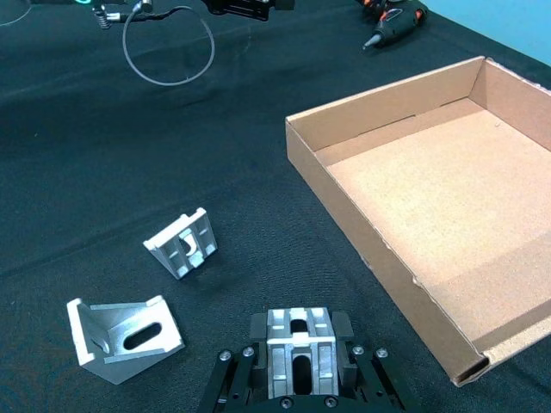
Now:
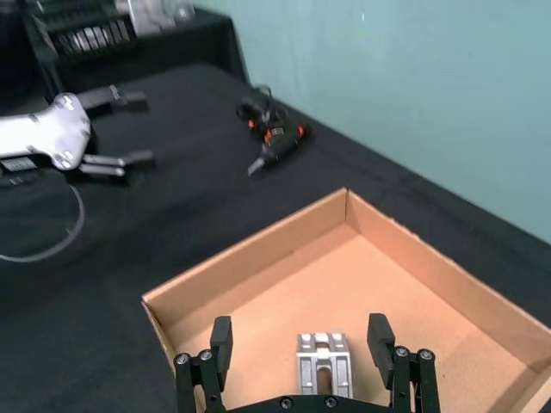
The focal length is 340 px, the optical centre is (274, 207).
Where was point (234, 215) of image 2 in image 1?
[350, 82]
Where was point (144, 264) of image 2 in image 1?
[264, 111]
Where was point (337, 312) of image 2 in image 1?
[463, 166]
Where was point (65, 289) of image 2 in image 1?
[192, 122]
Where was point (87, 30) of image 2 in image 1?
out of view
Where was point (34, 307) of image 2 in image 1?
[166, 132]
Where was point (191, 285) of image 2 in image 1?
[327, 118]
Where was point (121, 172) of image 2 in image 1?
[266, 3]
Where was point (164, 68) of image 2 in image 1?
out of view
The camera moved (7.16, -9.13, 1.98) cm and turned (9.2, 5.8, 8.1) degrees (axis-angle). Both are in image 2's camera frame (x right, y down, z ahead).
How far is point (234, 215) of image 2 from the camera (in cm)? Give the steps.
Match in image 1: (350, 82)
Lens distortion: small
With the camera's turn undone = (350, 82) rotated by (-9.2, -5.8, -8.1) degrees = (299, 136)
Disparity in y = 136 - 215 = -79 px
Pixels from centre = 136 - 207 = -71 px
Depth = (focal length * move down - pixels from centre * move ahead) / disparity = (340 * (-9.13) - (-71) * 1.98) / (-79) = (-3104.2 - (-140.58)) / (-79) = -2963.62 / (-79) = 37.5 cm
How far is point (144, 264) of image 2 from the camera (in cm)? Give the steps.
Match in image 1: (264, 111)
Lens distortion: small
With the camera's turn undone = (264, 111) rotated by (-9.2, -5.8, -8.1) degrees = (221, 172)
Disparity in y = 172 - 264 = -92 px
Pixels from centre = 172 - 207 = -35 px
Depth = (focal length * move down - pixels from centre * move ahead) / disparity = (340 * (-9.13) - (-35) * 1.98) / (-92) = (-3104.2 - (-69.3)) / (-92) = -3034.9 / (-92) = 33.0 cm
